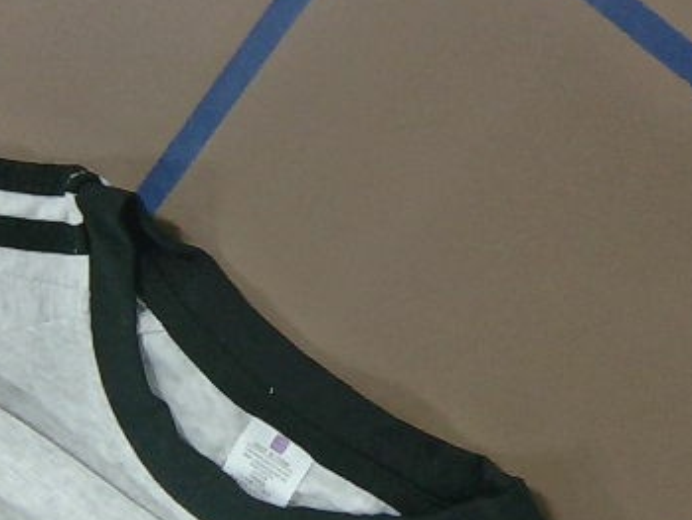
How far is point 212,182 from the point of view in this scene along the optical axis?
12.30 inches

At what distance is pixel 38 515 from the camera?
337 millimetres

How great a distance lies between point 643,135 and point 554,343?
6.9 centimetres

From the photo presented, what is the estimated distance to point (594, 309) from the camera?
282mm

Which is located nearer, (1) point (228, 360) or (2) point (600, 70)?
(2) point (600, 70)

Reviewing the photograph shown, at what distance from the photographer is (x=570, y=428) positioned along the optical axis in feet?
0.938

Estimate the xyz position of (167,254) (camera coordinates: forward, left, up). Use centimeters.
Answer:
(31.8, 6.2, 0.2)

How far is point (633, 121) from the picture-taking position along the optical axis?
27.6cm

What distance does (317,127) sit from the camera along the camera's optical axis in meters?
0.302

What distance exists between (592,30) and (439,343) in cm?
10.8

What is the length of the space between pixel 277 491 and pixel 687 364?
141 mm

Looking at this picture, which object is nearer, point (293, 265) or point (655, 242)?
point (655, 242)

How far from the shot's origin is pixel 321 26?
11.80 inches

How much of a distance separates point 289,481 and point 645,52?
180 mm

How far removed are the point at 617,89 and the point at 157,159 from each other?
15.3 centimetres

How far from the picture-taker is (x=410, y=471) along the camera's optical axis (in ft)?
0.979

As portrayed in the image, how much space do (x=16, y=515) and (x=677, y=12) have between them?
0.285 metres

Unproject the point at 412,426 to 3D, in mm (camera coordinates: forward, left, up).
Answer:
(299, -22, -55)

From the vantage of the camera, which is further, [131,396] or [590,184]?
[131,396]

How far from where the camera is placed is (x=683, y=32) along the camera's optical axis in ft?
0.889

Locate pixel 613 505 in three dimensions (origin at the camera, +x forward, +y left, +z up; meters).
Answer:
(0.284, -0.085, -0.077)
